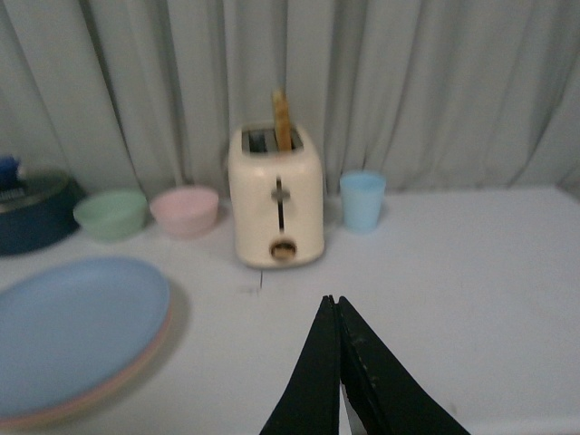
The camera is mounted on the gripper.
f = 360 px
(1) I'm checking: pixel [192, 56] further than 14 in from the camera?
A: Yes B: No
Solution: A
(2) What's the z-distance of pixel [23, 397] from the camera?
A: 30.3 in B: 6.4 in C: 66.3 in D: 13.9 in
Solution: D
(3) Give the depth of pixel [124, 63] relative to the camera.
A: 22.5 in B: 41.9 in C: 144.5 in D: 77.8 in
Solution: A
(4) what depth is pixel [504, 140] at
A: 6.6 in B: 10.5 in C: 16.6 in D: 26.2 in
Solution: D
